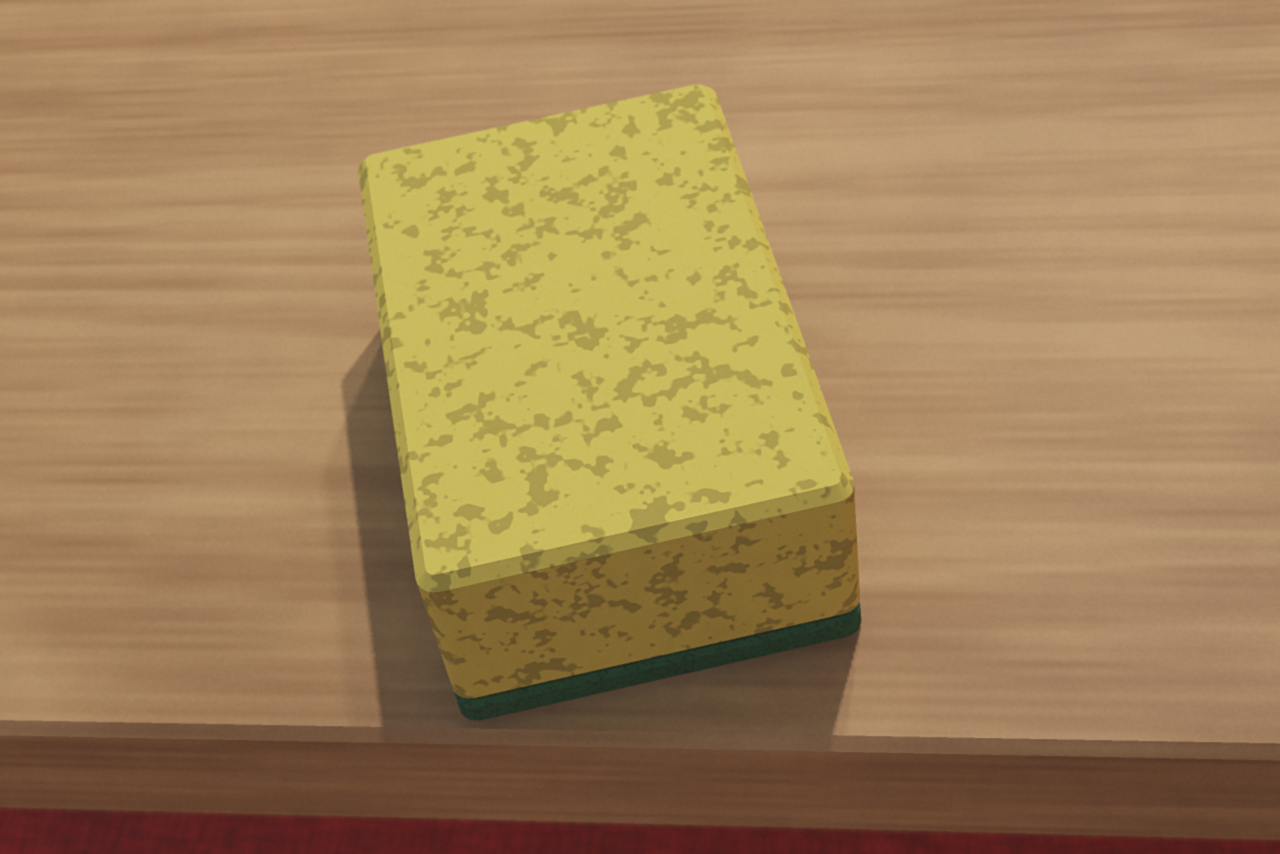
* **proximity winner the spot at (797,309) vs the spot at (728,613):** the spot at (728,613)
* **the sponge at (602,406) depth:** 33 centimeters
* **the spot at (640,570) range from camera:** 31 centimeters
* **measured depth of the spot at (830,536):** 31 centimeters
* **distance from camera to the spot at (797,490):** 31 centimeters
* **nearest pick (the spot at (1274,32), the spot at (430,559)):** the spot at (430,559)
